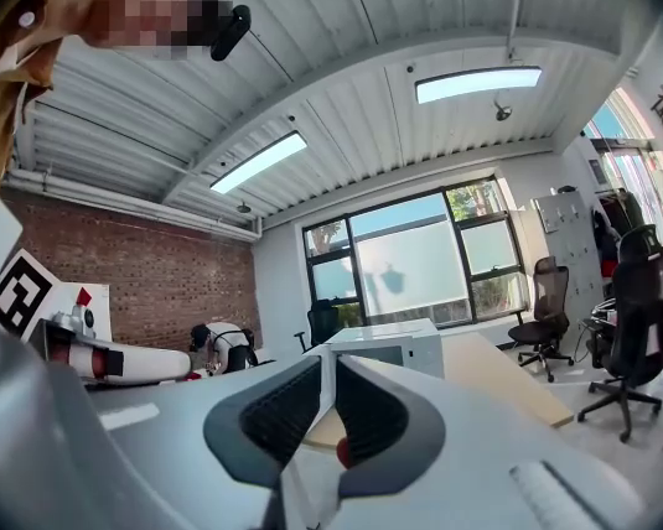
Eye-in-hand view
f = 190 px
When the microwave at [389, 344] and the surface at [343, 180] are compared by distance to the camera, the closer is the microwave at [389, 344].
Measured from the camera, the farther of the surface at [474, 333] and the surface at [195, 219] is the surface at [195, 219].
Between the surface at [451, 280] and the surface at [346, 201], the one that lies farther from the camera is the surface at [346, 201].
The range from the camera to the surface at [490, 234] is 7.4 ft.
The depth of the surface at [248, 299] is 10.9 ft.
